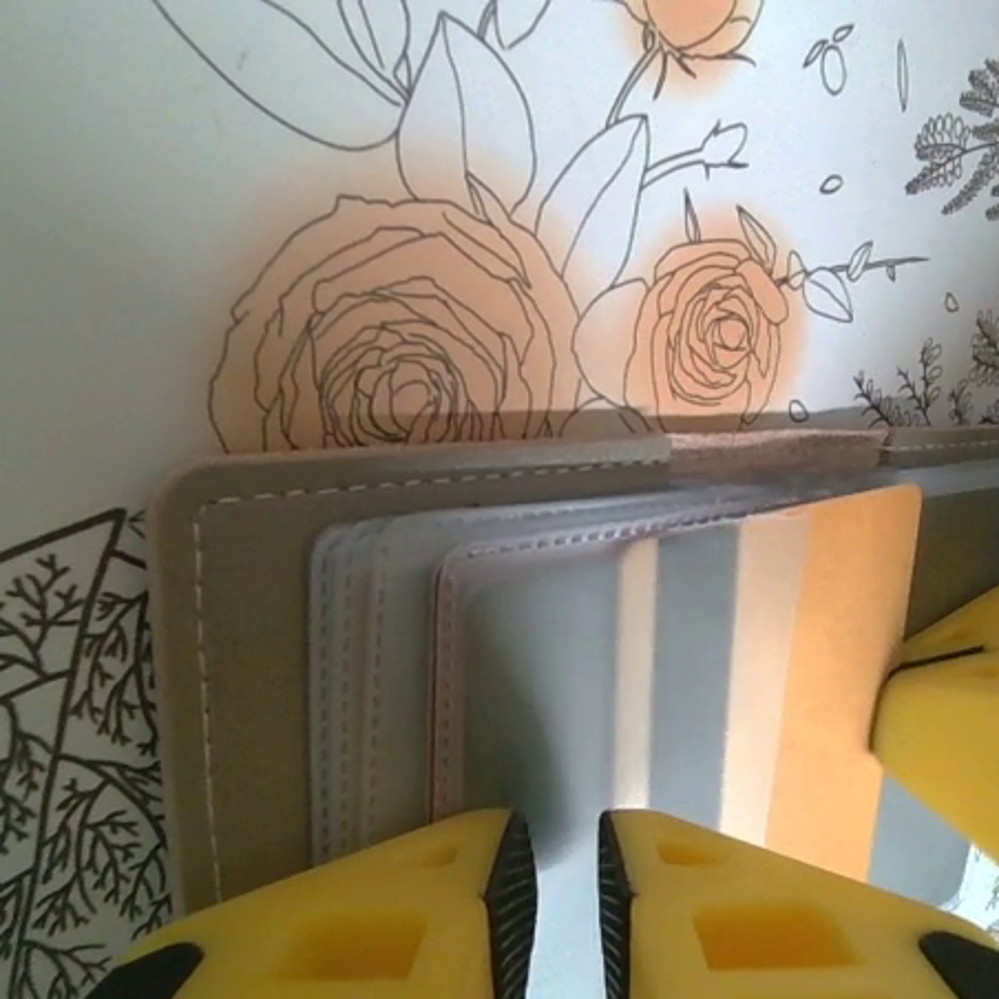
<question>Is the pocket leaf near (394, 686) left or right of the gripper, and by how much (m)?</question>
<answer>0.016 m left.</answer>
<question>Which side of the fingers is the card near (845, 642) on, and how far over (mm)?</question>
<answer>40 mm right.</answer>
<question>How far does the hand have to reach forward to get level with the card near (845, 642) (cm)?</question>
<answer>3.2 cm.</answer>
